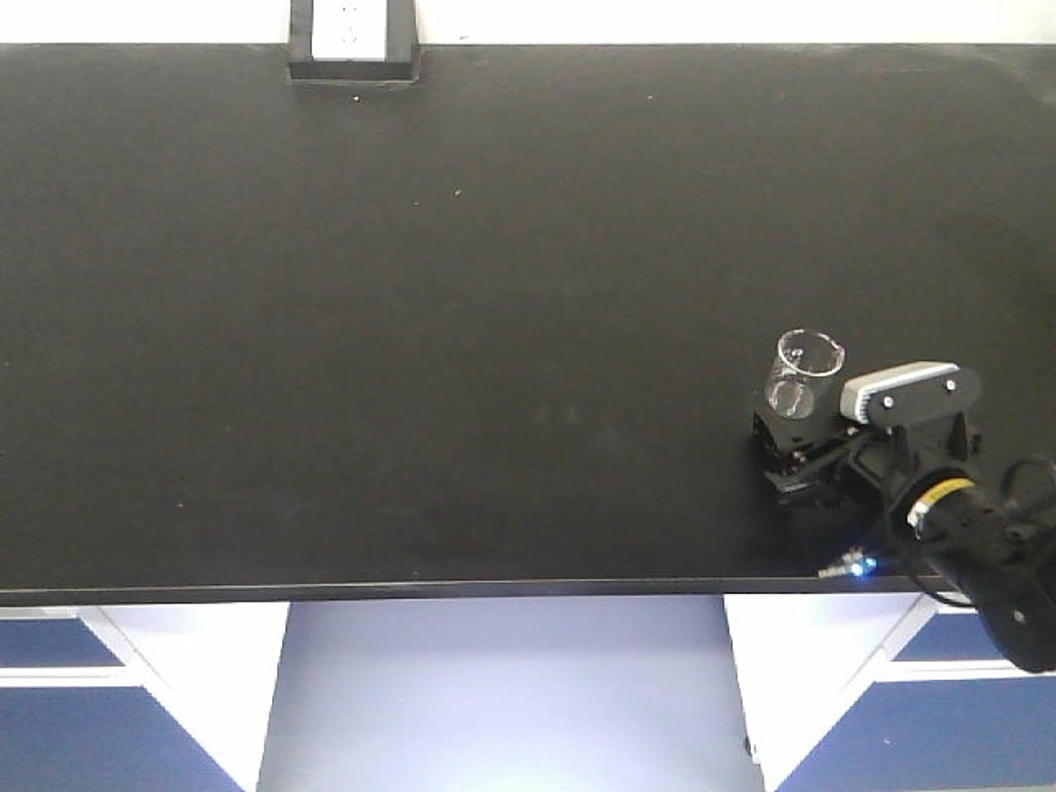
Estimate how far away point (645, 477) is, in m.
0.617
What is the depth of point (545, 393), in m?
0.673
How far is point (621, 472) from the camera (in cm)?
61.7
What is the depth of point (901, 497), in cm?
51.6
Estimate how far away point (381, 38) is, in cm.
96.9
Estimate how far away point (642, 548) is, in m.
0.574
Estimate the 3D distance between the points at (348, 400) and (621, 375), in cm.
22.5
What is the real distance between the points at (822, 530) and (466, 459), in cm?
26.9
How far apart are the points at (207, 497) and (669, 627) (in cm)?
92.9
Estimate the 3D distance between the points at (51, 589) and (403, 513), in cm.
24.3
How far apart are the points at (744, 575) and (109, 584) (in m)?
0.439
